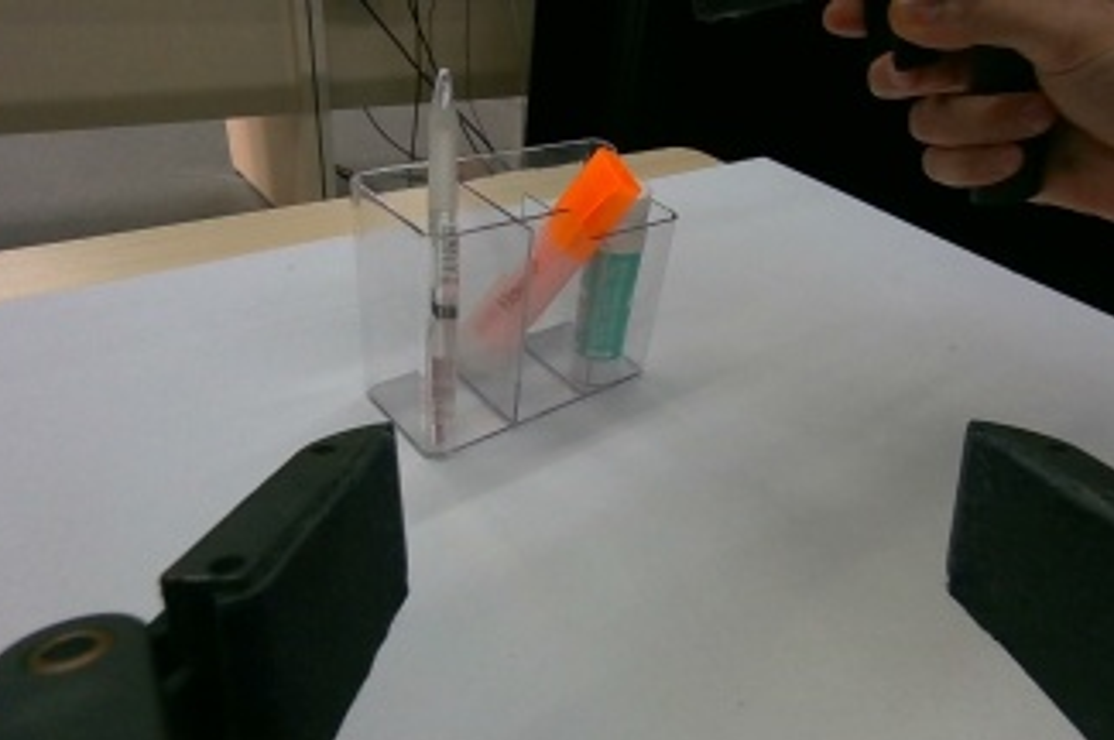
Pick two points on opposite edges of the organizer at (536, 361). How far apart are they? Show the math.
True size: about 13.5 cm
Edge pixels: (361, 319), (663, 277)
Size in the image = sqrt((663 - 361)^2 + (319 - 277)^2) = 305 px
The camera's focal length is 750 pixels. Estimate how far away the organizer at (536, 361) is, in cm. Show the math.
Depth = focal length * true size / size in the image = 750 * 13.5 / 305 = 33.2 cm
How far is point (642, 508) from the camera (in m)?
0.308
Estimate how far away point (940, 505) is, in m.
0.337
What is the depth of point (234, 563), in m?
0.066
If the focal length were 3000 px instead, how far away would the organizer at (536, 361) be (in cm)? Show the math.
Depth = focal length * true size / size in the image = 3000 * 13.5 / 305 = 132.8 cm
